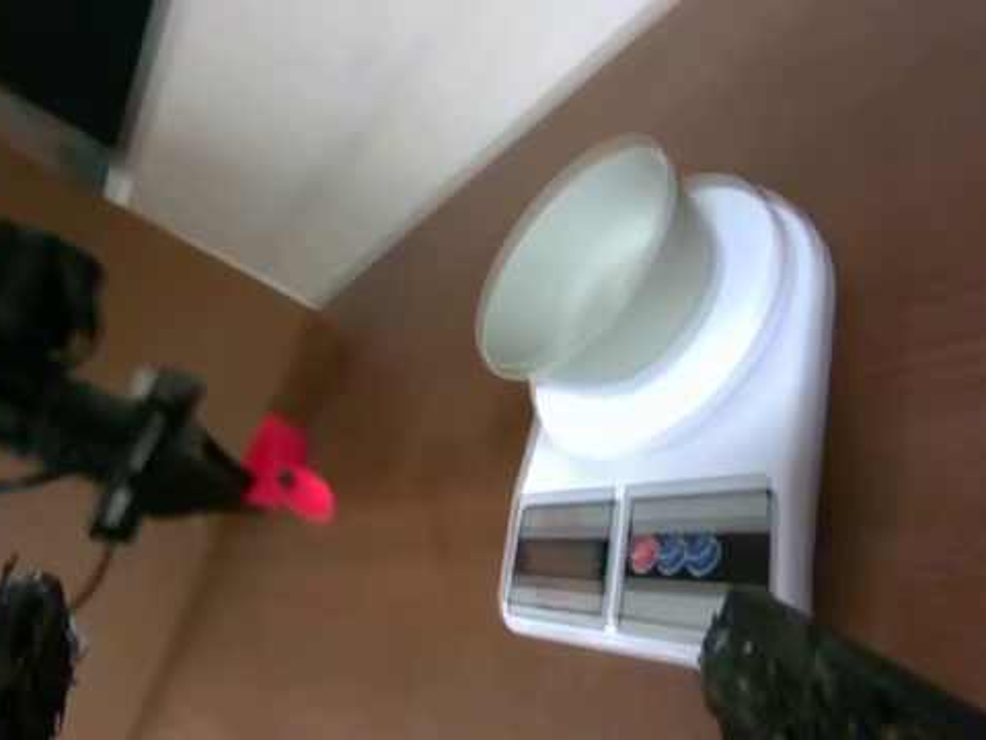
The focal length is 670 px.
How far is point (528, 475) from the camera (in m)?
0.354
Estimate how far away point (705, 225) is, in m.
0.286
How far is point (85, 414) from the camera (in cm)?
38.5
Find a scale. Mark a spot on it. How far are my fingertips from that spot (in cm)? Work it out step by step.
Where the fingertips would meet: pixel (397, 614), depth ≈ 9.5 cm
Scale: pixel (662, 514), depth ≈ 26.9 cm
Forward = object depth - fingertip depth = 26.9 - 9.5 = 17.4 cm
Right of the fingertips ≈ 10.7 cm
Down from the fingertips ≈ 2.4 cm
Total distance = sqrt(forward^2 + right^2 + down^2) = sqrt(17.4^2 + 10.7^2 + 2.4^2) = 20.6 cm
